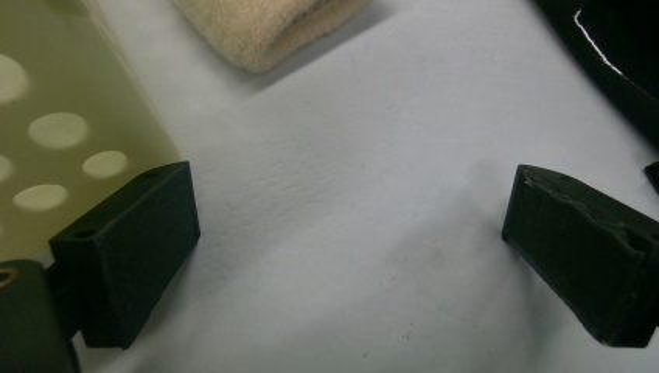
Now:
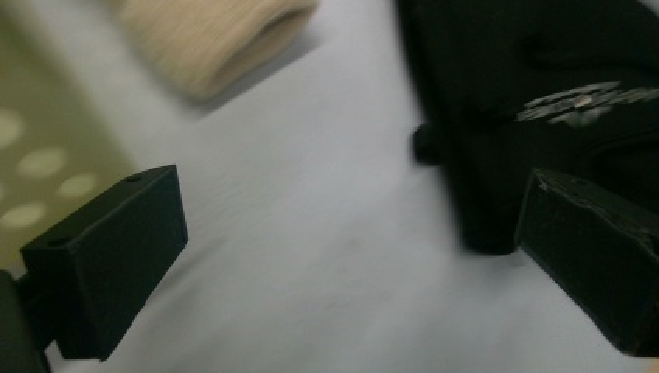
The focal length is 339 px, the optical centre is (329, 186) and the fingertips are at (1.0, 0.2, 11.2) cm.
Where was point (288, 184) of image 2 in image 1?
[355, 175]
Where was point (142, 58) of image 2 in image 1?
[190, 24]
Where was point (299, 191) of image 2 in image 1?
[368, 185]
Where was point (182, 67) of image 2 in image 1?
[233, 34]
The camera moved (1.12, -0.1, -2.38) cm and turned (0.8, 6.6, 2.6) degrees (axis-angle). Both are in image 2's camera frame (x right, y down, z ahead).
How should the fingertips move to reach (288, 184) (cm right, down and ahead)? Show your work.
Match in image 1: (355, 175)
Lens distortion: small
Without the rotation = (355, 175) rotated by (-0.8, -6.6, -2.6) degrees = (315, 179)
Shift in x = 315 - 288 = 27 px
Pixels from centre = 315 - 329 = -14 px
Depth = (focal length * move right - pixels from centre * move ahead) / shift = (339 * 1.12 - (-14) * (-2.38)) / 27 = (379.68 - 33.32) / 27 = 346.36 / 27 = 12.8 cm
Right of the camera = (x - centre x) * depth / focal length = (288 - 329) * 12.8 / 339 = -1.5 cm
Down from the camera = (y - centre y) * depth / focal length = (184 - 186) * 12.8 / 339 = -0.1 cm
From the fingertips = (right, down, depth) - fingertips = (-1.5, -0.1, 12.8) - (1.0, 0.2, 11.2) = (-2.5, -0.3, 1.6) cm
Is that point where the fingertips would close? no
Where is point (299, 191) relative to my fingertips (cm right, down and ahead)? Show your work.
Match in image 1: (368, 185)
Lens distortion: small
Without the rotation = (368, 185) rotated by (-0.8, -6.6, -2.6) degrees = (329, 189)
Shift in x = 329 - 299 = 30 px
Pixels from centre = 329 - 329 = 0 px
Depth = (focal length * move right - pixels from centre * move ahead) / shift = (339 * 1.12 - 0 * (-2.38)) / 30 = (379.68 - 0) / 30 = 379.68 / 30 = 12.7 cm
Right of the camera = (x - centre x) * depth / focal length = (299 - 329) * 12.7 / 339 = -1.1 cm
Down from the camera = (y - centre y) * depth / focal length = (191 - 186) * 12.7 / 339 = 0.2 cm
From the fingertips = (right, down, depth) - fingertips = (-1.1, 0.2, 12.7) - (1.0, 0.2, 11.2) = (-2.1, 0.0, 1.5) cm
Is that point where the fingertips would close? maybe
